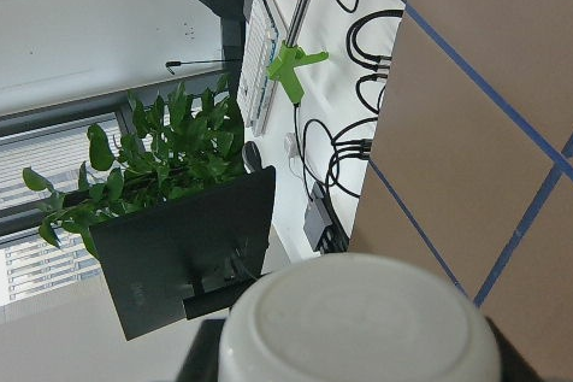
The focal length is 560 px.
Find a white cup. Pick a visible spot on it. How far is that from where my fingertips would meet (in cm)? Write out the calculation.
Where the fingertips would meet: pixel (344, 342), depth ≈ 16.0 cm
White cup: pixel (342, 340), depth ≈ 11.3 cm
Forward = object depth - fingertip depth = 11.3 - 16.0 = -4.7 cm
Right of the fingertips ≈ -0.4 cm
Down from the fingertips ≈ -1.8 cm
Straight-line distance = sqrt(forward^2 + right^2 + down^2) = sqrt((-4.7)^2 + (-0.4)^2 + (-1.8)^2) = 5.0 cm
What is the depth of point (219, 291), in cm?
109.8
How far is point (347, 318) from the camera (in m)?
0.12
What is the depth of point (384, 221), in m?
0.77
